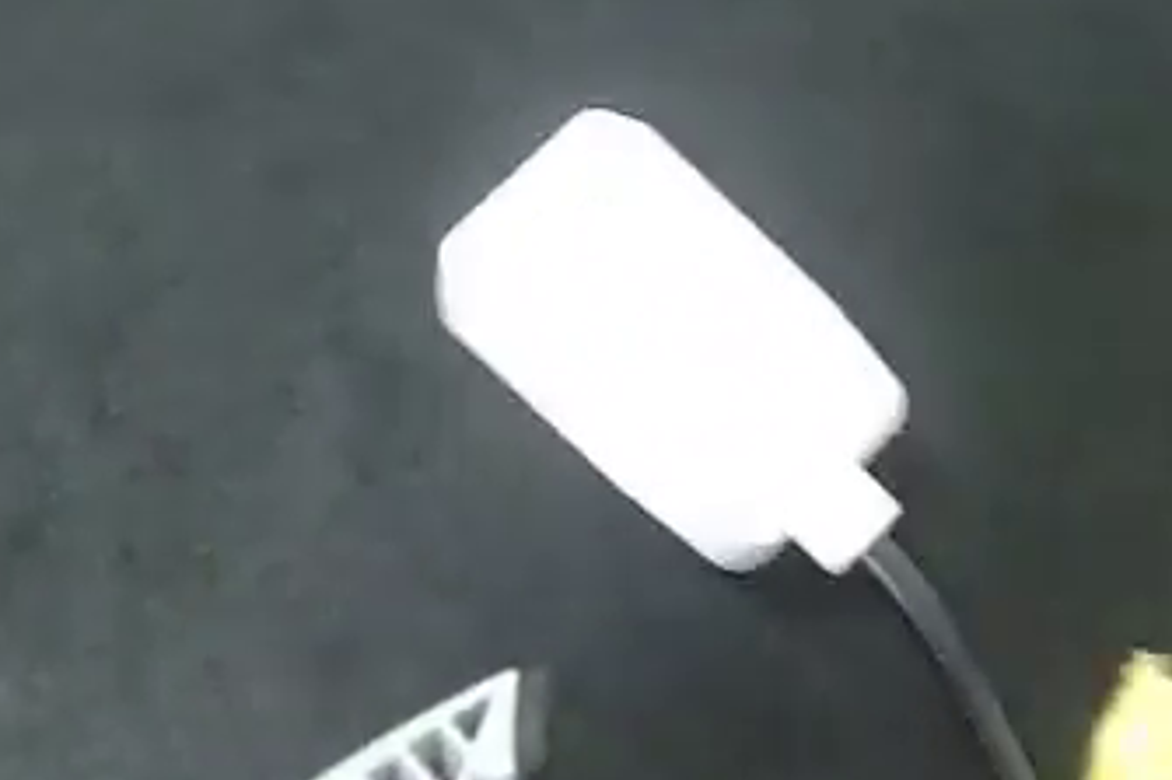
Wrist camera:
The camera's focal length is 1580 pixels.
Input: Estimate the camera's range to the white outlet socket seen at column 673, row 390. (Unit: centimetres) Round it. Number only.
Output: 18
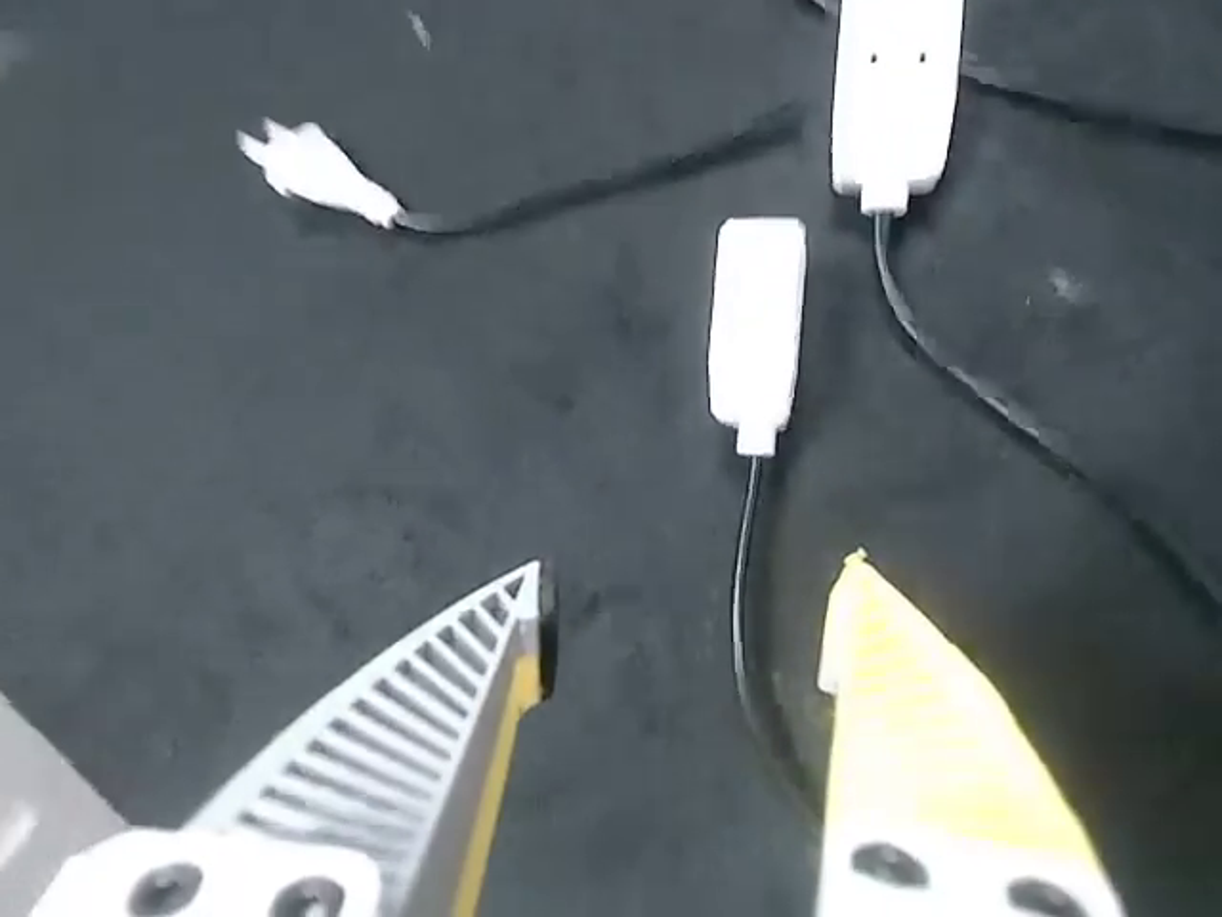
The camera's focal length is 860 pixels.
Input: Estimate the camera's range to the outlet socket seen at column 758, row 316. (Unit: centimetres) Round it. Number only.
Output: 20
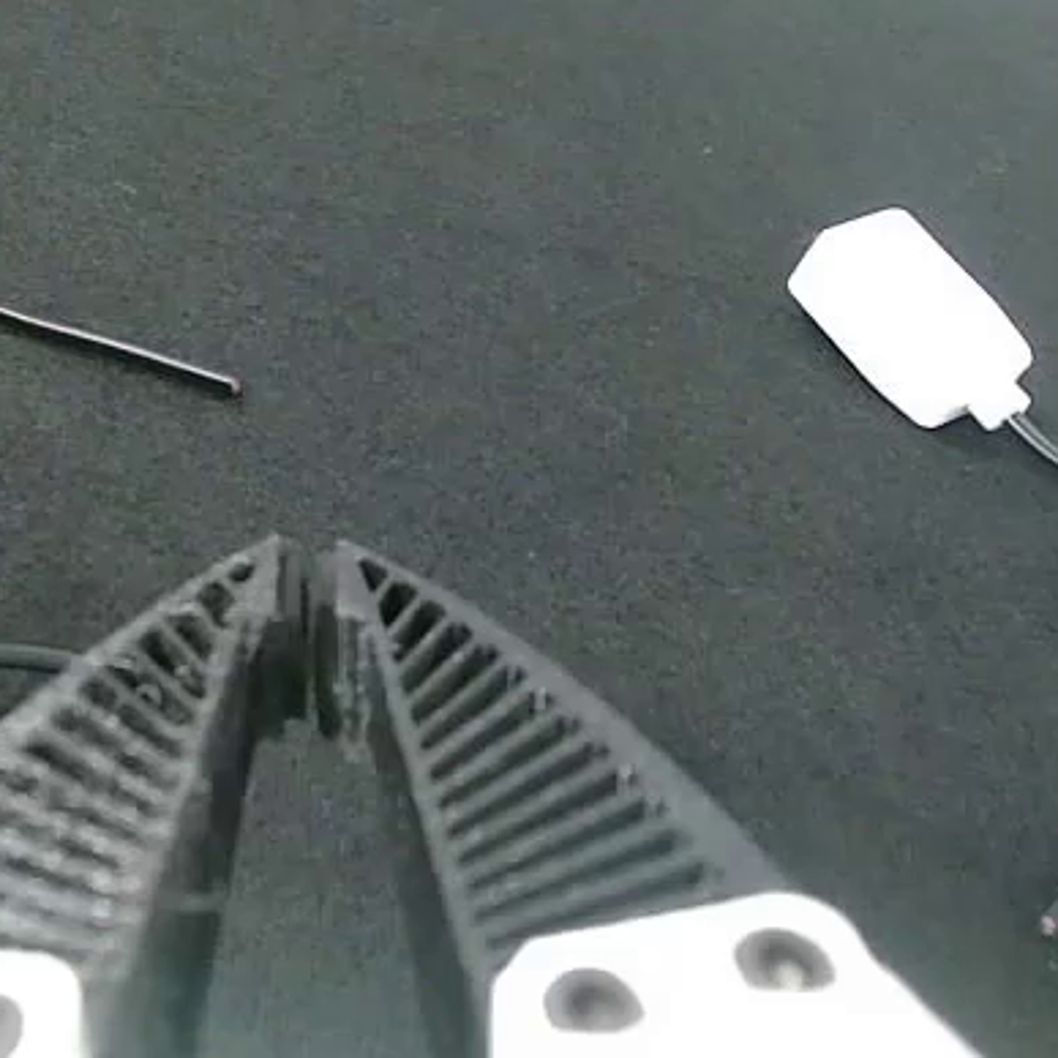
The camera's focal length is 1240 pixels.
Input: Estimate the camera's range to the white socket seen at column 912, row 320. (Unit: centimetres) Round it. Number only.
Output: 27
